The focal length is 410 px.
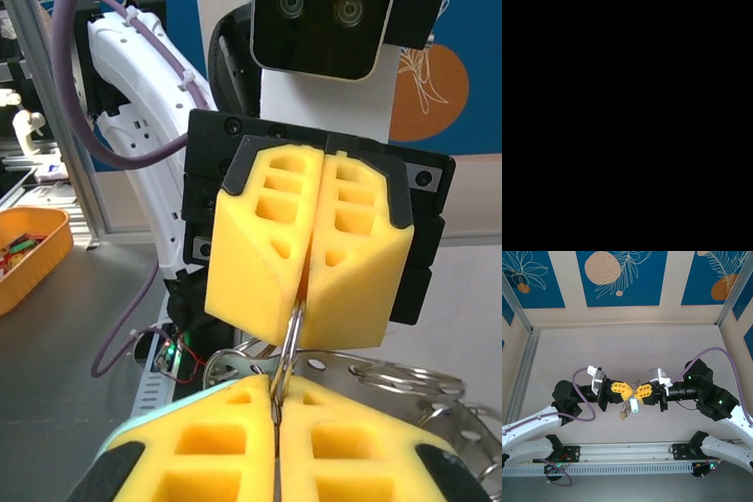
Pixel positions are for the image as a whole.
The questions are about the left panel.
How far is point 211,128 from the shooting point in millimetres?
147

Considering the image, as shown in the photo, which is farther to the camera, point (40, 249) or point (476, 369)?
point (40, 249)

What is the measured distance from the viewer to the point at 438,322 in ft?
1.90

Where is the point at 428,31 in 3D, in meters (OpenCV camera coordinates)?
(0.055, -0.069, 0.124)

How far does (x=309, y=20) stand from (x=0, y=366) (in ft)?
2.05

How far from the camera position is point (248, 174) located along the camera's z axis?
0.11m

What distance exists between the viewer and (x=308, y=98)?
0.16m

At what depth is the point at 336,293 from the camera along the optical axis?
8.4 centimetres

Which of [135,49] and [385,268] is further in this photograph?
[135,49]

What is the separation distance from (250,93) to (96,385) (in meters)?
0.46

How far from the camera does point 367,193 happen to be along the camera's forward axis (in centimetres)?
10.9

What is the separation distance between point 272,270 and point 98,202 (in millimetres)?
771

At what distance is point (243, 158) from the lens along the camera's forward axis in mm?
116

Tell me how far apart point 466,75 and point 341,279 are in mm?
710

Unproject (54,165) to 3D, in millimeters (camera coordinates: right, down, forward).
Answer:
(-488, -213, 1047)

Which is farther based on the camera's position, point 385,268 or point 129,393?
point 129,393

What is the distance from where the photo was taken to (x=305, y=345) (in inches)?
3.33
